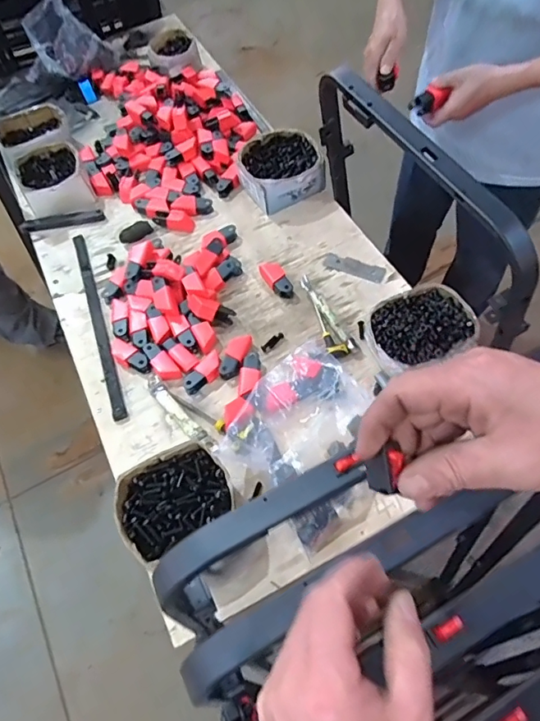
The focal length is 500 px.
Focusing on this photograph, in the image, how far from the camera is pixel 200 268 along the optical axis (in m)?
0.917

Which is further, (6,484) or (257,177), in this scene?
(6,484)

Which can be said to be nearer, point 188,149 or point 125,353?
point 125,353

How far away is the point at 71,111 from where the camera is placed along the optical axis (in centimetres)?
130.1

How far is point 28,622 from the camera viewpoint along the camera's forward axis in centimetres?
135.5

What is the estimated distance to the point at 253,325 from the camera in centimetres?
90.7

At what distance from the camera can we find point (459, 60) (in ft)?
3.166

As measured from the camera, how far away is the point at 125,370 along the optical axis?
33.95 inches

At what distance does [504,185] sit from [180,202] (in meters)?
0.708

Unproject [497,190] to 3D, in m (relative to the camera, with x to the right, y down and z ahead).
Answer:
(0.507, -0.379, 1.107)

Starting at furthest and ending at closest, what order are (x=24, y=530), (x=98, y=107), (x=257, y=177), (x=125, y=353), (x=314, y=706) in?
(x=24, y=530) > (x=98, y=107) > (x=257, y=177) > (x=125, y=353) > (x=314, y=706)

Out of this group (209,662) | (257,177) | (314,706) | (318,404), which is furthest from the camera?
(257,177)

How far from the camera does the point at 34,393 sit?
172.6 centimetres

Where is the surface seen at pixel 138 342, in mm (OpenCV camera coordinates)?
(-233, -31, 879)

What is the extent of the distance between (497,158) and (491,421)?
97.7cm

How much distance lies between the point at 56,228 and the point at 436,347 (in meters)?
0.820

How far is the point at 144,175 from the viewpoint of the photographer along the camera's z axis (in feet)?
3.642

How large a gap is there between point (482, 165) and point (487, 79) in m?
0.315

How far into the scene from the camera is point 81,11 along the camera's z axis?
1.684 metres

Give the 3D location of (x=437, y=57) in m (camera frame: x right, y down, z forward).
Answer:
(0.343, -0.621, 1.022)

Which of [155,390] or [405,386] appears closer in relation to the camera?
[405,386]

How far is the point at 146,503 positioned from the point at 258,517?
28.4 centimetres

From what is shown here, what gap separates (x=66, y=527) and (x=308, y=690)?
141.1 cm
